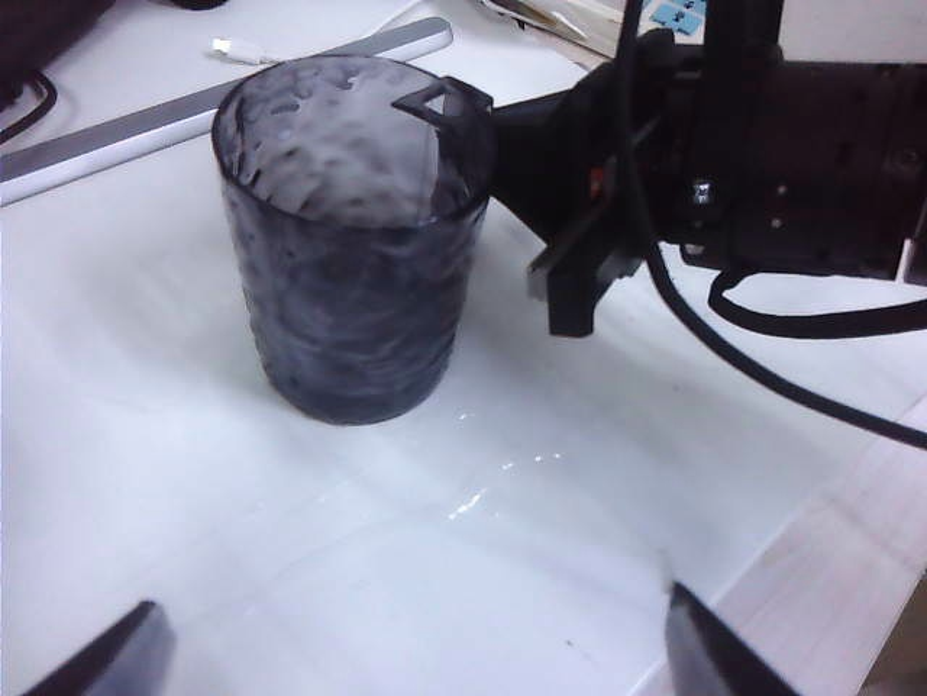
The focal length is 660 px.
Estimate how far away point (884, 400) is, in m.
0.284
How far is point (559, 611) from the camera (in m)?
0.212
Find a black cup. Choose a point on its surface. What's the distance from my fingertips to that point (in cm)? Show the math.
Where the fingertips would meet: at (411, 613), depth: about 9.5 cm
Black cup: at (355, 160), depth: about 21.8 cm
Ahead = object depth - fingertip depth = 21.8 - 9.5 = 12.3 cm
Right of the fingertips: about -3.1 cm
Down from the fingertips: about -10.1 cm
Distance = sqrt(ahead^2 + right^2 + down^2) = sqrt(12.3^2 + (-3.1)^2 + (-10.1)^2) = 16.2 cm
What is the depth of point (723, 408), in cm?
26.9
